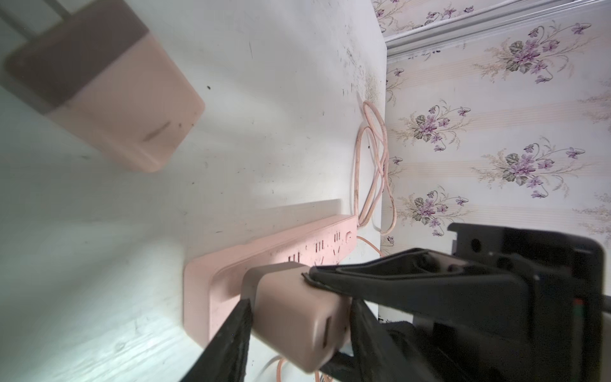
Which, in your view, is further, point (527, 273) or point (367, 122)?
point (367, 122)

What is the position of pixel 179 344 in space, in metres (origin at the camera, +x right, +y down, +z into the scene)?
(-0.068, 0.081, 0.119)

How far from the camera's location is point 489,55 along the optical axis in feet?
1.680

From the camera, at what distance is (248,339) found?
91 millimetres

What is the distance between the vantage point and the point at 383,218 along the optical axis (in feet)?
2.102

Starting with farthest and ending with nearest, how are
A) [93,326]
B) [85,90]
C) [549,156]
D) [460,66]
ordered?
[460,66]
[549,156]
[93,326]
[85,90]

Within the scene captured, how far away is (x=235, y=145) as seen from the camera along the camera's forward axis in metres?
0.148

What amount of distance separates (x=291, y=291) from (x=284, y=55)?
181 mm

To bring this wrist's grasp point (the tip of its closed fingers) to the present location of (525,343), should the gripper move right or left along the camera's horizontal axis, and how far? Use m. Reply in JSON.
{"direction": "right", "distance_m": 0.084}

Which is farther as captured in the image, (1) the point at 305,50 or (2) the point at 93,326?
(1) the point at 305,50

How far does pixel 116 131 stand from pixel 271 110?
0.120 metres

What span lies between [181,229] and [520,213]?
26.70 inches

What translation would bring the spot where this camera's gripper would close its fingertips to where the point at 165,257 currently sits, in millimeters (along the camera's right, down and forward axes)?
(-71, -17, 16)

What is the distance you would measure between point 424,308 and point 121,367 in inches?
5.37

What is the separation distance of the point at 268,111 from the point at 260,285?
127 millimetres

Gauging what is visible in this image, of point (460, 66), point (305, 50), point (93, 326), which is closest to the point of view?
point (93, 326)

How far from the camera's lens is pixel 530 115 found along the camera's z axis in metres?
0.479

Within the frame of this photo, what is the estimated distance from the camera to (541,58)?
0.469 meters

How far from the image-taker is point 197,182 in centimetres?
12.4

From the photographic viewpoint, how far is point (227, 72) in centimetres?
14.0

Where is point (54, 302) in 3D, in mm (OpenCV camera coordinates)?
(-91, 39, 79)

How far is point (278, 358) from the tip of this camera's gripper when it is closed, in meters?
0.145

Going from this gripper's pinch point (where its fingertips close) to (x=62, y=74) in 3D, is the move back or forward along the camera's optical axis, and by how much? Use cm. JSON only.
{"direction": "back", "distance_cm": 3.4}

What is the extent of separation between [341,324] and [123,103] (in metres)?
0.118

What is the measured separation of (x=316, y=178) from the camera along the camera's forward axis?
0.249 metres

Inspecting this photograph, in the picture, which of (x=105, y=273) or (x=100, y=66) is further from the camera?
(x=105, y=273)

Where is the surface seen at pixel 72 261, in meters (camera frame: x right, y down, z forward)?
(-0.088, 0.026, 0.082)
